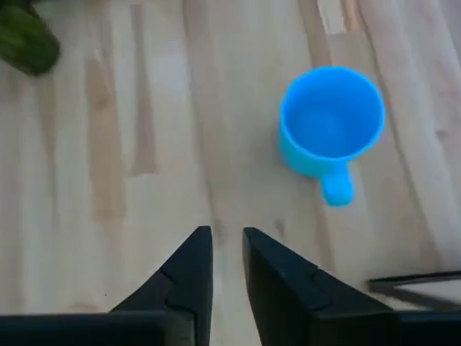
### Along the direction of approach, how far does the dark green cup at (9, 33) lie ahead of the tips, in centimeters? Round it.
32

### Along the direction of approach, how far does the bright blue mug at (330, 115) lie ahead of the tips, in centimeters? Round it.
26

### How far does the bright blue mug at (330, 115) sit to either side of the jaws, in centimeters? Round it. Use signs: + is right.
13

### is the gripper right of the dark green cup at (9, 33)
Yes.

